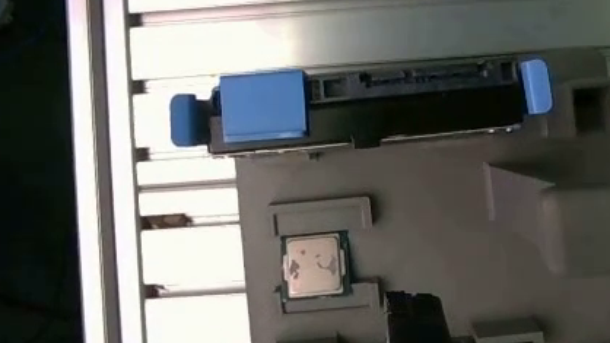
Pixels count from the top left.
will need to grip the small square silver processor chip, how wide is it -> 3.4 centimetres
